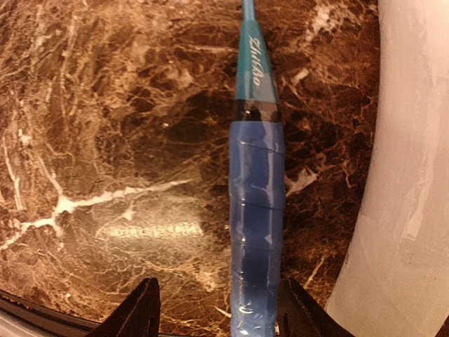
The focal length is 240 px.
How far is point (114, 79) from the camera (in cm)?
13.1
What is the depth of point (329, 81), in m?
0.111
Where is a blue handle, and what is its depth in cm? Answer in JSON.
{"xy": [256, 142], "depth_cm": 10.1}
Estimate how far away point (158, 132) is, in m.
0.130
